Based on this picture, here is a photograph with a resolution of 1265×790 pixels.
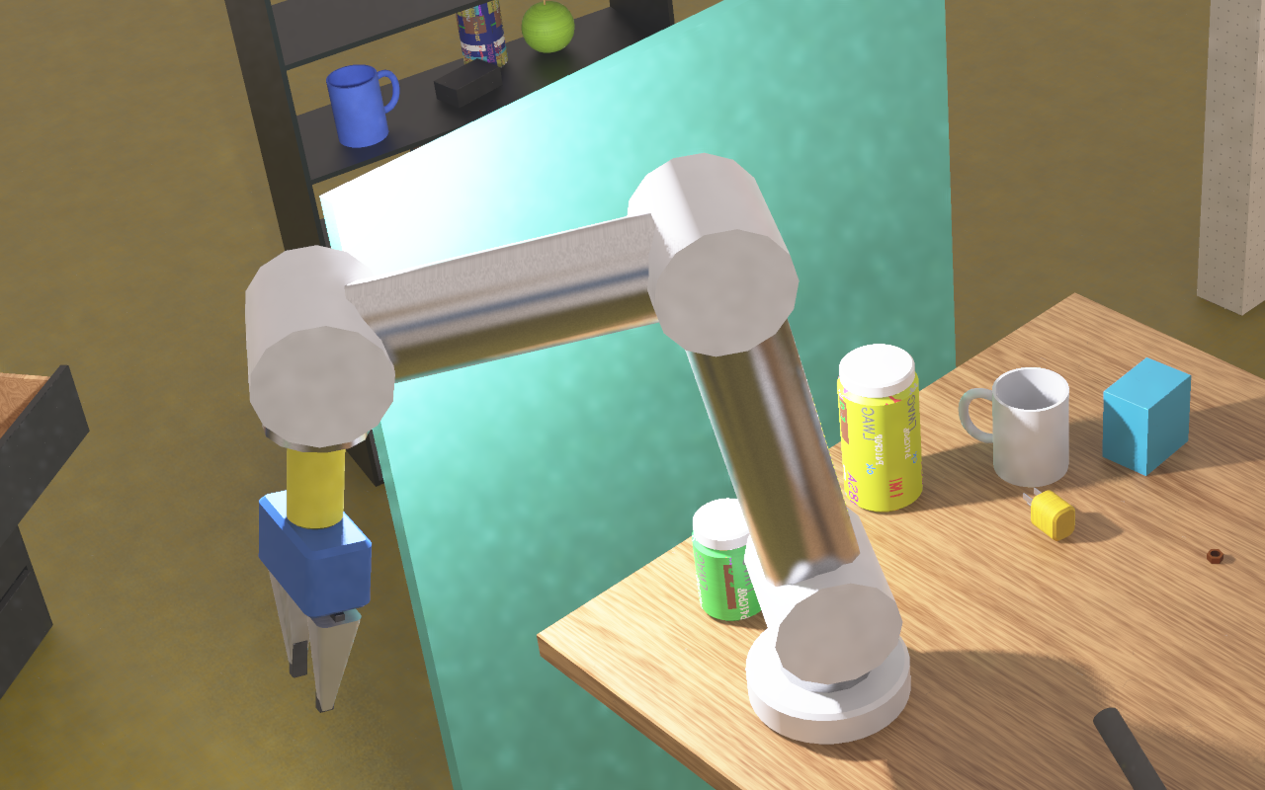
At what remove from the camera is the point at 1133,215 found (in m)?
3.732

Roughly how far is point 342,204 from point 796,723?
591 millimetres

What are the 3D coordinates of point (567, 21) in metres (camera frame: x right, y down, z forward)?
(-0.096, -0.556, 3.236)

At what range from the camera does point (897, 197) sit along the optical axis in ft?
7.816

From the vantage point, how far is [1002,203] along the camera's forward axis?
12.501 ft

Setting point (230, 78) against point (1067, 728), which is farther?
point (230, 78)

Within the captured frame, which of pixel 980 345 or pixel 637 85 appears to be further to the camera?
pixel 980 345

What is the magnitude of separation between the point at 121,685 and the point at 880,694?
60.32 inches

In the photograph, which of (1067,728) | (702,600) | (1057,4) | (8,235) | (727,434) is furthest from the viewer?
(1057,4)

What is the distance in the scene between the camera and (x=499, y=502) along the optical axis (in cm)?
216.3

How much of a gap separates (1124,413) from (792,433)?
1.671 feet

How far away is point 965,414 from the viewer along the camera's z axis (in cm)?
210.3

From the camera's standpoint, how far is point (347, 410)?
1610 millimetres

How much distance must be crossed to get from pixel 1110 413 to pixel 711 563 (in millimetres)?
428

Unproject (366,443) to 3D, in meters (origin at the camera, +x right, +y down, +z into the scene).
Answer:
(-0.403, 0.074, 3.298)

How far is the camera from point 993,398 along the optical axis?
6.738ft

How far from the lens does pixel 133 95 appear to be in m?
4.538
